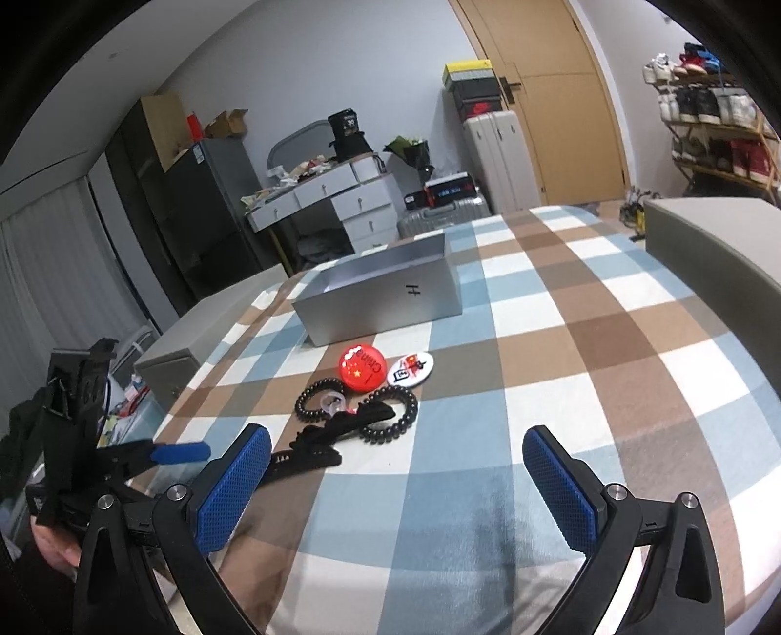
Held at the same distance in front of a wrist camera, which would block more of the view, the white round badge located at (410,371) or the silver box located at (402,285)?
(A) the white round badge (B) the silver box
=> (B) the silver box
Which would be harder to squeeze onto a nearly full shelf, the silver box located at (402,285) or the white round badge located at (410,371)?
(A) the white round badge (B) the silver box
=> (B) the silver box
